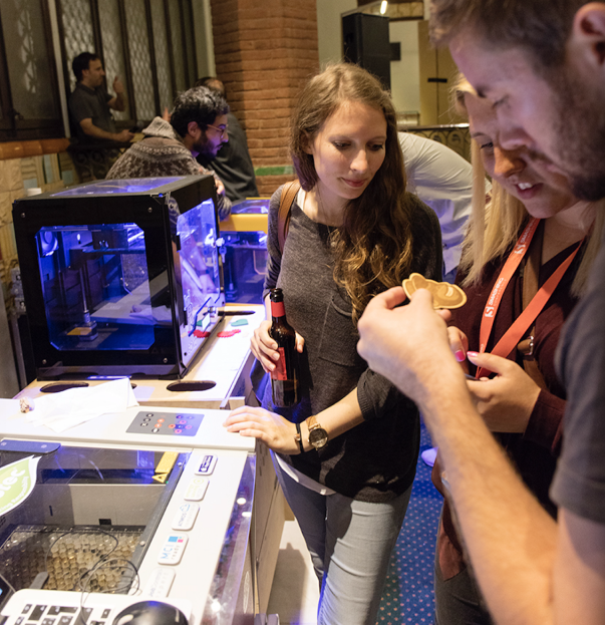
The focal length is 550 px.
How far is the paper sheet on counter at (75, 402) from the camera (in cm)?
137.3
